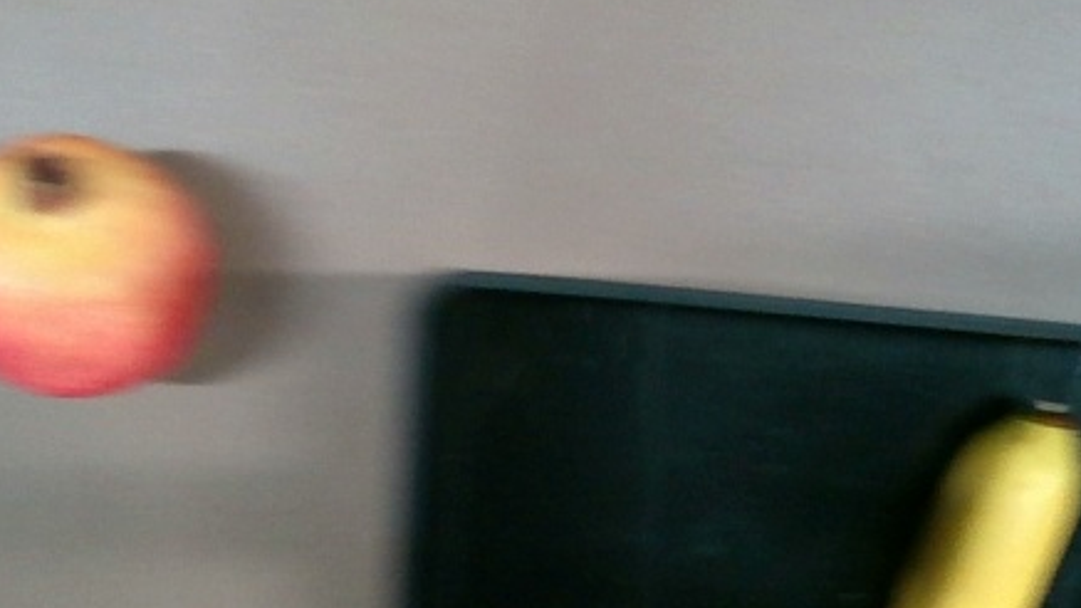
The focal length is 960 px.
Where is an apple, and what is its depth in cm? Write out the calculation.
Location: (63, 258)
Edge pixels: (17, 384), (113, 145)
Apparent span = √((113 - 17)² + (384 - 145)²) = 258 px
Physical span ≈ 7.5 cm
Distance = focal length · physical span / apparent span = 960 · 7.5 / 258 = 27.9 cm
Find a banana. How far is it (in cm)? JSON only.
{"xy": [1008, 505], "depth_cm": 31.7}
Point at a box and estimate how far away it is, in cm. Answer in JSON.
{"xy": [674, 493], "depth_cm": 35.0}
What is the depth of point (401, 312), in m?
0.335
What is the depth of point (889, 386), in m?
0.342
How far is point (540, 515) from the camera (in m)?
0.351
